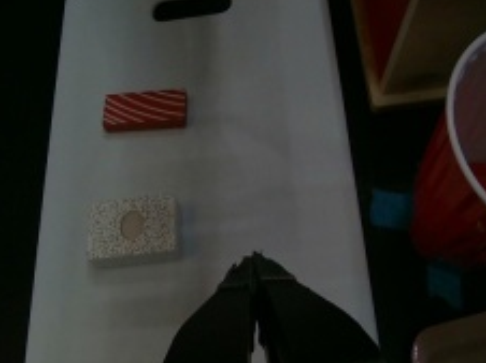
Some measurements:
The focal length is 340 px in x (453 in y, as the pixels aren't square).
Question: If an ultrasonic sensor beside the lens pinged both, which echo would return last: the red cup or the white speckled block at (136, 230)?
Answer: the white speckled block

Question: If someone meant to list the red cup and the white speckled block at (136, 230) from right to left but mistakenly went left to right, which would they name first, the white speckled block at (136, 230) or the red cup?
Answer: the white speckled block

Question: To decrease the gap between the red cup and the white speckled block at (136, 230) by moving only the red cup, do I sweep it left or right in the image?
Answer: left

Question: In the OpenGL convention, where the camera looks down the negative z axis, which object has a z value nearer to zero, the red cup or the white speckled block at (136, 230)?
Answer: the red cup

